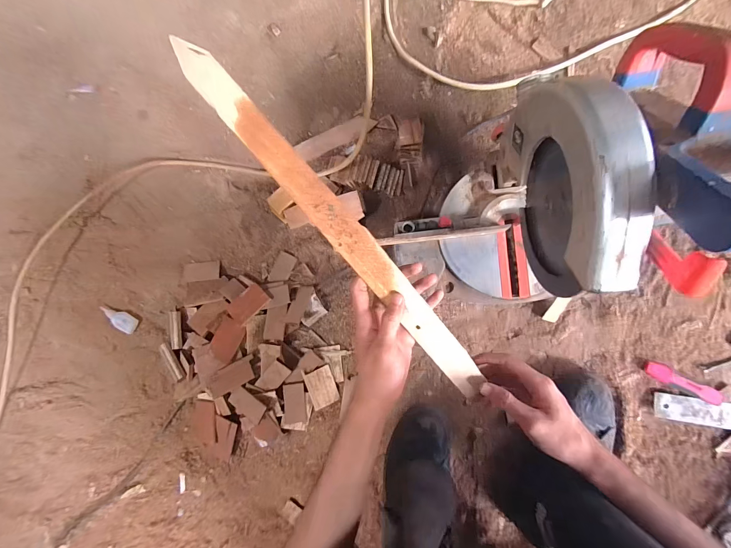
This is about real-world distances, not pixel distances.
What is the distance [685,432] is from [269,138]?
0.731 metres

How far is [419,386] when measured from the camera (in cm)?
57.0

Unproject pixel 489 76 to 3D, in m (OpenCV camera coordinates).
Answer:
(0.222, -0.353, 0.564)

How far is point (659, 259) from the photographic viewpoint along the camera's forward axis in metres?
0.251

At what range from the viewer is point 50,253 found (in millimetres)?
644

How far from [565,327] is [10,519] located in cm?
117.7

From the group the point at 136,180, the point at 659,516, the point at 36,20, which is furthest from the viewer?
the point at 36,20

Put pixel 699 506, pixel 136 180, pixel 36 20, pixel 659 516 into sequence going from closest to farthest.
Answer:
pixel 659 516
pixel 699 506
pixel 136 180
pixel 36 20

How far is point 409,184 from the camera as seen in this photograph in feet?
1.868

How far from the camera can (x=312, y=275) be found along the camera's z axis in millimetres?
607

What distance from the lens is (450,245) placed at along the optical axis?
52.5 cm

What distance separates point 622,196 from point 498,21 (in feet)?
1.727

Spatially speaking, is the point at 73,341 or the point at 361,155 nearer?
the point at 361,155

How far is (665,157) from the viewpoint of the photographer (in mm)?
224

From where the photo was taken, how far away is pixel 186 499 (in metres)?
0.610

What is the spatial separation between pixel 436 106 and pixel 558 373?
516mm

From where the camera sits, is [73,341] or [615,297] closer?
[615,297]

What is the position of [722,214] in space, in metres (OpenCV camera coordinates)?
(0.212, -0.035, 0.187)

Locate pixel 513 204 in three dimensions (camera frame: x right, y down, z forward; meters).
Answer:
(0.234, -0.110, 0.496)

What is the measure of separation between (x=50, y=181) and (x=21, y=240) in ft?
0.448

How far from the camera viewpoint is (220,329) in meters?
0.587

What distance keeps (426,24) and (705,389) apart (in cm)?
76.5
